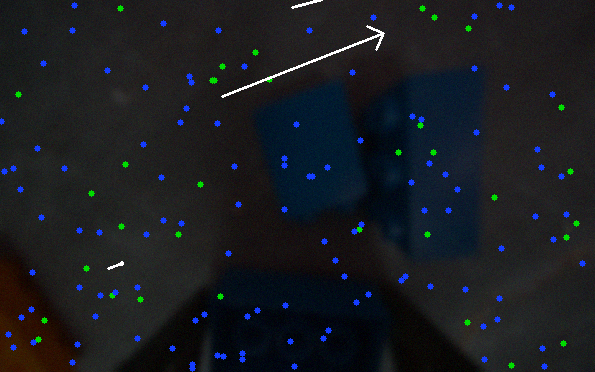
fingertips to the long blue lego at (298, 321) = 1.7 cm.
